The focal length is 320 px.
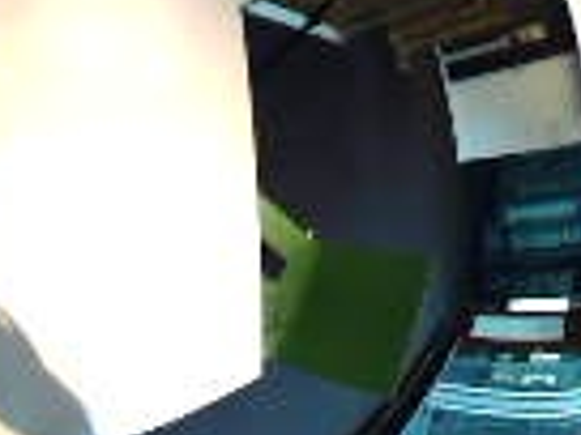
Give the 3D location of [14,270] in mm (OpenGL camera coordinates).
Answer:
(-233, -61, -217)

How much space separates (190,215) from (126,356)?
0.18 meters

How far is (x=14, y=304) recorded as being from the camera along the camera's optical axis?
21.8 centimetres

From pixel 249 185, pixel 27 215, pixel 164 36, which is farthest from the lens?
pixel 249 185

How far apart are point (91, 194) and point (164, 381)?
0.25 meters

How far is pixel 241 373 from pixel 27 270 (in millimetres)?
344

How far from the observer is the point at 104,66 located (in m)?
0.27

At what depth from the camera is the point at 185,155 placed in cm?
36.4

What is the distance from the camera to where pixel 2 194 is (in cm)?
20.3

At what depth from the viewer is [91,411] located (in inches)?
11.37

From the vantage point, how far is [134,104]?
305 mm

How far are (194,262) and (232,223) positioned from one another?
0.08m

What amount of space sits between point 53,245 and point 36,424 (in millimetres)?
203

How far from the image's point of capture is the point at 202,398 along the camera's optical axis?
415 millimetres

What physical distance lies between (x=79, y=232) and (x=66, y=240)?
0.02 metres

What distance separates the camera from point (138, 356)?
33.0cm

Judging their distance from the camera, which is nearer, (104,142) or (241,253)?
(104,142)

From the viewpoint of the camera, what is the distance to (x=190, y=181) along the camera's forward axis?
0.37 metres

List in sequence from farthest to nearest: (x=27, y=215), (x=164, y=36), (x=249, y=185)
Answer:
(x=249, y=185), (x=164, y=36), (x=27, y=215)

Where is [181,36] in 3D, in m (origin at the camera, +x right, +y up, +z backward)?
(-0.124, 0.229, -0.349)

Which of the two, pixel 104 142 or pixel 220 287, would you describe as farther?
pixel 220 287

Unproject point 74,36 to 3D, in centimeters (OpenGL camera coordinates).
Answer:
(-20.8, 18.4, -24.0)
